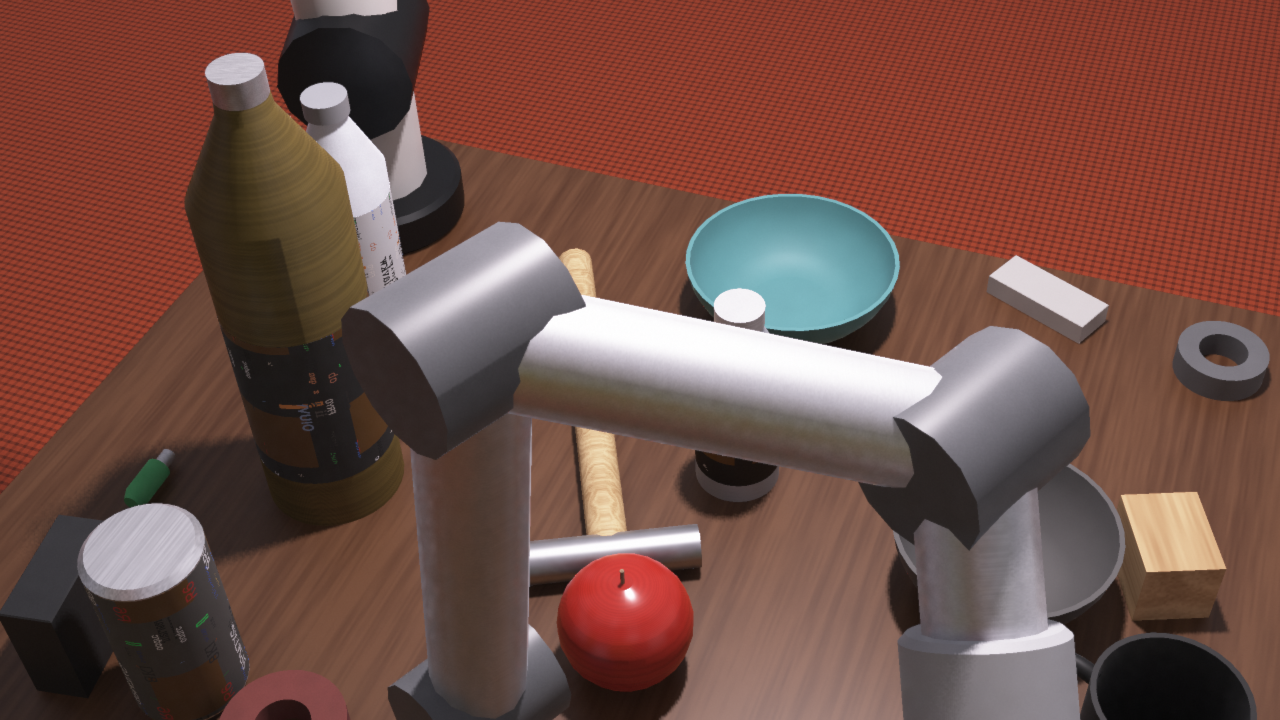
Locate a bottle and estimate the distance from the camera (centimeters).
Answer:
[288,299], 84.5 centimeters

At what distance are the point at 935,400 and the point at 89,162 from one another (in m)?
2.340

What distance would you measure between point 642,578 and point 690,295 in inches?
12.78

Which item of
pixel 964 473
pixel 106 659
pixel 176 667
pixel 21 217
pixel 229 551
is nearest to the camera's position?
pixel 964 473

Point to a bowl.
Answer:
(797, 263)

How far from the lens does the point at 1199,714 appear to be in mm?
813

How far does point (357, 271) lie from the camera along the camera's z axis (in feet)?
2.877

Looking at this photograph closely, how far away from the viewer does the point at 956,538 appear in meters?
0.546

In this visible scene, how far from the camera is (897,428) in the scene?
539 mm

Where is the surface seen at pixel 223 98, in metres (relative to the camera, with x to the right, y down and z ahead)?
(-0.213, -0.134, 0.788)

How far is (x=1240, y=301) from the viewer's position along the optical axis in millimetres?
2257

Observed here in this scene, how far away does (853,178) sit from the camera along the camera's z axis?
2503 millimetres

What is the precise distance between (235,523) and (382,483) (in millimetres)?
98

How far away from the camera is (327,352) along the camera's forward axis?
88.1 cm

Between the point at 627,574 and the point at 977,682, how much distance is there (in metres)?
0.337

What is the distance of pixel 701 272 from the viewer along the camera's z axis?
3.615ft

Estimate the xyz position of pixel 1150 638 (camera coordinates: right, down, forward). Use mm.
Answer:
(263, 143, 791)

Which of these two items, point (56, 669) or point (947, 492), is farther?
point (56, 669)

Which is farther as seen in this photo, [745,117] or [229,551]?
[745,117]
